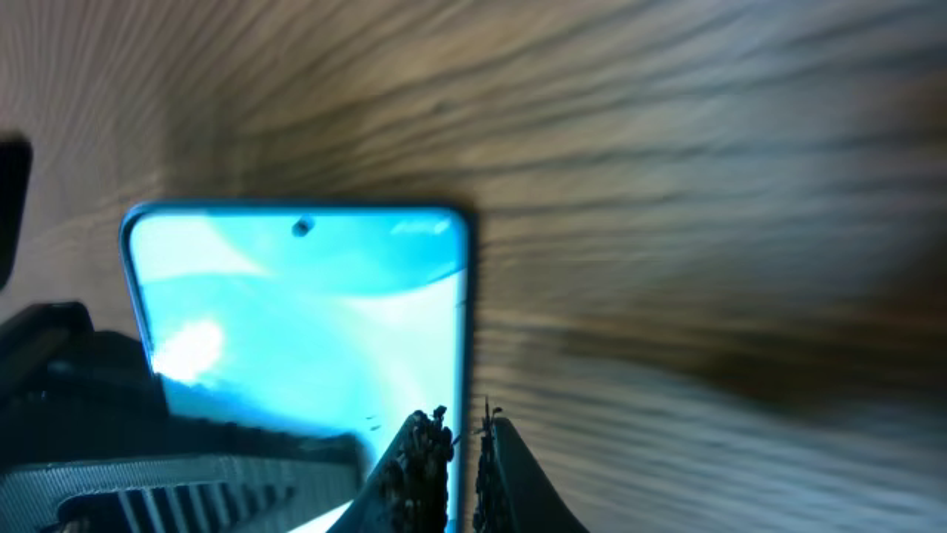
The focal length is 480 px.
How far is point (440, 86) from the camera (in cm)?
11.4
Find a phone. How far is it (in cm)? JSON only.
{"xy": [301, 298], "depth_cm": 10.7}
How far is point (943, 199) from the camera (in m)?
0.066
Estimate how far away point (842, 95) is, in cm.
7.0
